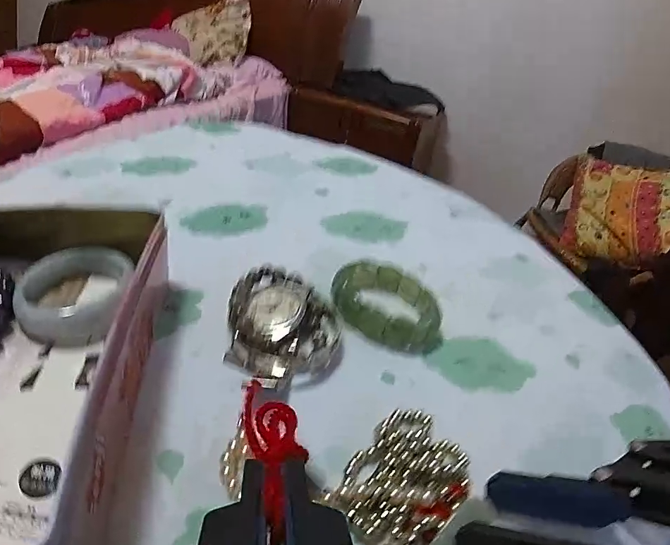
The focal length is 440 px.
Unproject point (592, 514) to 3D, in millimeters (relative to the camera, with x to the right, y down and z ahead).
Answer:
(96, 77, 116)

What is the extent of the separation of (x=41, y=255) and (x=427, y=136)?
1604 mm

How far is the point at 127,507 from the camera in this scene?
127mm

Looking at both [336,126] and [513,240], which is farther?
[336,126]

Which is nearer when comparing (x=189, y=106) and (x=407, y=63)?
(x=189, y=106)

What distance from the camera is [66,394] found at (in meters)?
0.16

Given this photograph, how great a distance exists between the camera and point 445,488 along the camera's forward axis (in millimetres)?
157

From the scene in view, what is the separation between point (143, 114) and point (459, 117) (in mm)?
1295

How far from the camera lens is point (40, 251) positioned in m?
0.23

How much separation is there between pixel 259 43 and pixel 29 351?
1.83m

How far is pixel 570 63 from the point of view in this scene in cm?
149.2

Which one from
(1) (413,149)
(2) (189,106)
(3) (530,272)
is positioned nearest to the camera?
(3) (530,272)

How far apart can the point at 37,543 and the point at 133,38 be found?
1.79m

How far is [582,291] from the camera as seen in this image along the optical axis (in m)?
0.33

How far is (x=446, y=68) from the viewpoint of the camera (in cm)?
170.7

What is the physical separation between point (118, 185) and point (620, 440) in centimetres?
41.3

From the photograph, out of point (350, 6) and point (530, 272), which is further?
point (350, 6)

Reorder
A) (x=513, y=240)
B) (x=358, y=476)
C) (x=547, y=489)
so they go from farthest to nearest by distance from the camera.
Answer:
(x=513, y=240) → (x=358, y=476) → (x=547, y=489)

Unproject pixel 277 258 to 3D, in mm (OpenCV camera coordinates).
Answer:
(-38, -10, 286)

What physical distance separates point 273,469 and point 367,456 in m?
0.07

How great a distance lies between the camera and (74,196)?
315mm

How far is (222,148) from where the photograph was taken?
1.414 feet

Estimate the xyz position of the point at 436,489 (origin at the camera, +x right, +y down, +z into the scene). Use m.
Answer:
(0.044, 0.084, 0.156)
